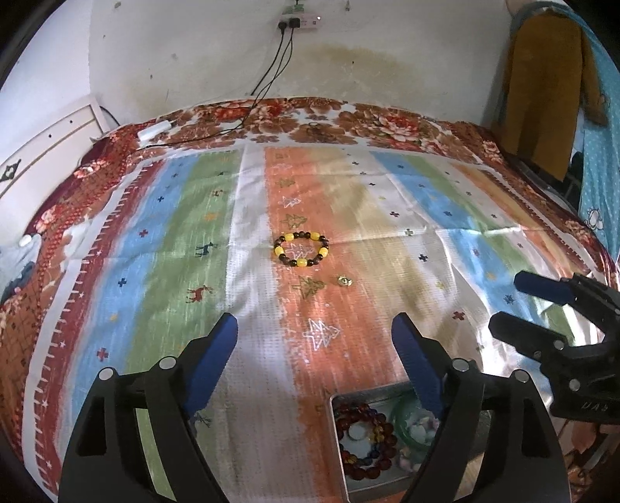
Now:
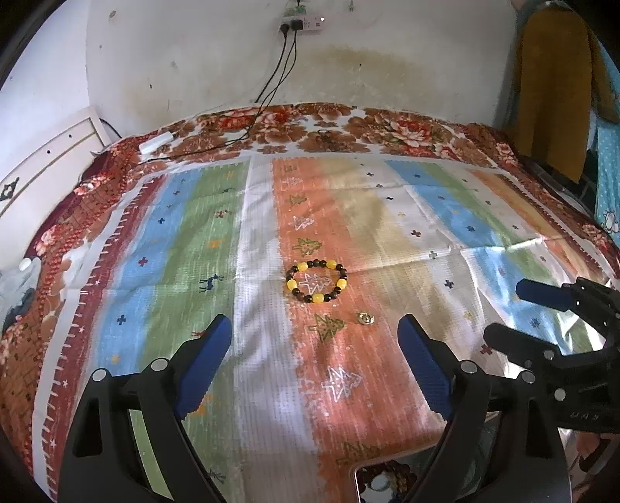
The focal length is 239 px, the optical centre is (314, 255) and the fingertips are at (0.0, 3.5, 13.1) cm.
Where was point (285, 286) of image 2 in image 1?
[273, 252]
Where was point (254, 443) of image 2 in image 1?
[239, 385]
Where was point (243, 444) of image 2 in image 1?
[229, 387]
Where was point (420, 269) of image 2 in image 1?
[396, 243]
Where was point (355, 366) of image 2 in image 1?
[334, 321]
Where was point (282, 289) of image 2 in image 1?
[270, 255]
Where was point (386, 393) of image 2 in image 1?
[362, 345]
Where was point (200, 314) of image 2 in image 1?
[196, 275]
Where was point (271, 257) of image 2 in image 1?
[261, 229]
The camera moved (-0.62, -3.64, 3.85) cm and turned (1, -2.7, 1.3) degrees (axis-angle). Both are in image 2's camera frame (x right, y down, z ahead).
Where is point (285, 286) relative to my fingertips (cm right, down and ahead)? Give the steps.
Match in image 1: (273, 252)
Lens distortion: small
With the camera's turn undone = (273, 252) rotated by (-1, 2.7, -1.3) degrees = (285, 257)
Shift in y = 257 - 286 = -29 px
Pixels from centre = 257 - 255 = 2 px
Depth = (focal length × move down - pixels from centre × move ahead) / shift = (239 × (-3.64) - 2 × 3.85) / (-29) = (-869.96 - 7.7) / (-29) = -877.66 / (-29) = 30.3 cm
Right of the camera = (x - centre x) × depth / focal length = (285 - 314) × 30.3 / 239 = -3.7 cm
Down from the camera = (y - centre y) × depth / focal length = (286 - 255) × 30.3 / 239 = 3.9 cm
Offset = (right, down, depth) - fingertips = (-3.7, 3.9, 30.3) - (0.0, 3.5, 13.1) = (-3.7, 0.4, 17.2) cm
Between the fingers? no
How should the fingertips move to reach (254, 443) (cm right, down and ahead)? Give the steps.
Match in image 1: (239, 385)
Lens distortion: too large to triangulate
Depth by eye ≈ 15.8 cm
Right of the camera ≈ -5.3 cm
Down from the camera ≈ 16.7 cm
Offset = (right, down, depth) - fingertips = (-5.3, 16.7, 15.8) - (0.0, 3.5, 13.1) = (-5.3, 13.2, 2.7) cm
Between the fingers? no
